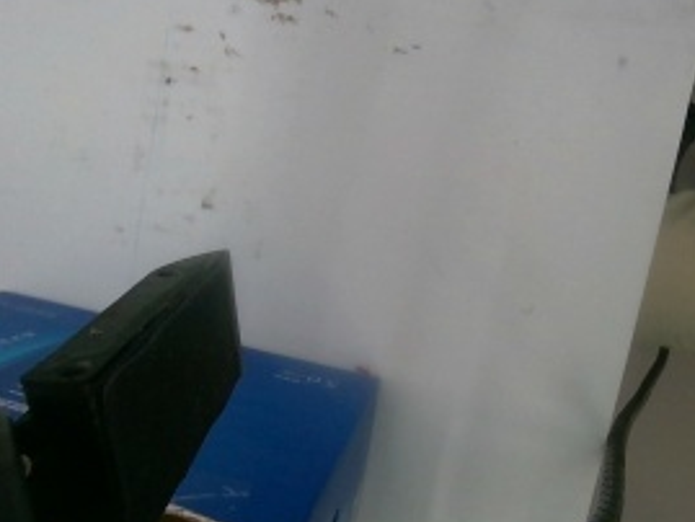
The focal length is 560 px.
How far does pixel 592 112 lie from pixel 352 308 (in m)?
0.175

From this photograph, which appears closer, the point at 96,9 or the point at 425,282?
the point at 425,282

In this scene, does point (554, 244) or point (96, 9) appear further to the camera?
point (96, 9)

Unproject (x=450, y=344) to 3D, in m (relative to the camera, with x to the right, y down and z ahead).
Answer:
(0.060, 0.048, 0.321)

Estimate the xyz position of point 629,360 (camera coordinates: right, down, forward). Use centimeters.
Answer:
(16.2, 5.8, 30.7)

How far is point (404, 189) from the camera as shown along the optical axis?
1.044 ft

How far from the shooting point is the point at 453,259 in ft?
1.037

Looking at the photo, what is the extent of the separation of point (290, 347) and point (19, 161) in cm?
20.5

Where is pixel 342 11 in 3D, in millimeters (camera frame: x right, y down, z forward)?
(-2, -141, 315)

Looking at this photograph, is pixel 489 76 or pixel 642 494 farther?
pixel 642 494

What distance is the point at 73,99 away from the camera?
35.9 cm

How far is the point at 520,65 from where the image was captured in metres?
0.296

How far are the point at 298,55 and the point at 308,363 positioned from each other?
179mm

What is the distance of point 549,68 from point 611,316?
0.466 ft

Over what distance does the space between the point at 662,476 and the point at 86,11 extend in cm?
104.5

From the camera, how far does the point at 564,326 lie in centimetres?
30.6

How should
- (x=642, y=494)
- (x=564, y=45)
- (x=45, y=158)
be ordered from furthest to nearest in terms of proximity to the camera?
(x=642, y=494)
(x=45, y=158)
(x=564, y=45)

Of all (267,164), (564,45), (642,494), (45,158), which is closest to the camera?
(564,45)

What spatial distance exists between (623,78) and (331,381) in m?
0.231

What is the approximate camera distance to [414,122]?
313 mm

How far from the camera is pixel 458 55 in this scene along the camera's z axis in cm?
30.3

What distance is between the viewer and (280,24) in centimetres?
32.4

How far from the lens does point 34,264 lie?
1.238ft
